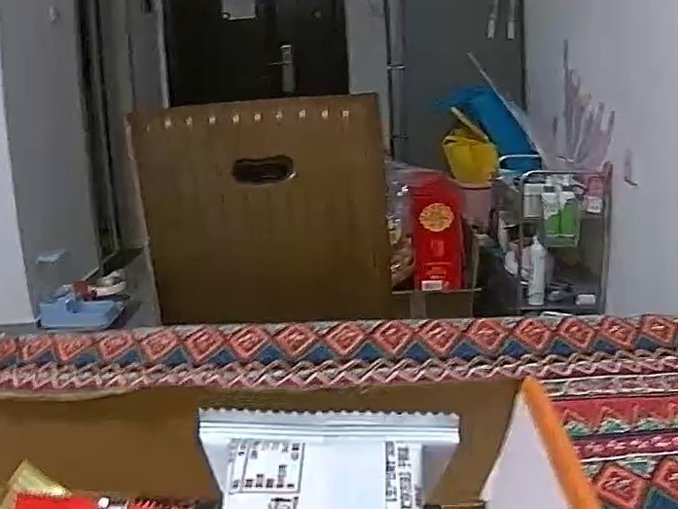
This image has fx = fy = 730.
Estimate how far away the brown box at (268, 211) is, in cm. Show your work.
Real size ≈ 37.5 cm
Edges: (144, 220), (387, 204)
Size in pixels = √((387 − 144)² + (220 − 204)²) = 244 px
Distance = focal length × real size / size in pixels = 730 × 37.5 / 244 = 112.2 cm
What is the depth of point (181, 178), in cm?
105.6
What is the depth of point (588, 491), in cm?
22.6
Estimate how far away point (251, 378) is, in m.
0.510
